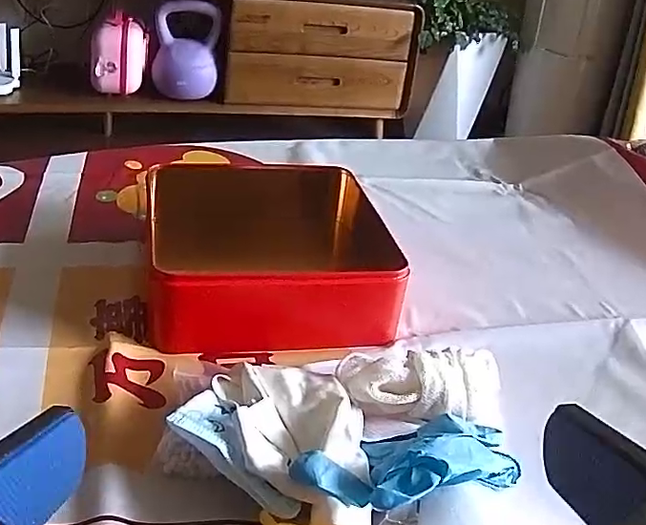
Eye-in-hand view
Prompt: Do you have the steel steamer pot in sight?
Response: no

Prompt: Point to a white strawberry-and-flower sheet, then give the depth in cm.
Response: white strawberry-and-flower sheet not found

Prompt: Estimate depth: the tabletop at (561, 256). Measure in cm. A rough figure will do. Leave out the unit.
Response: 67

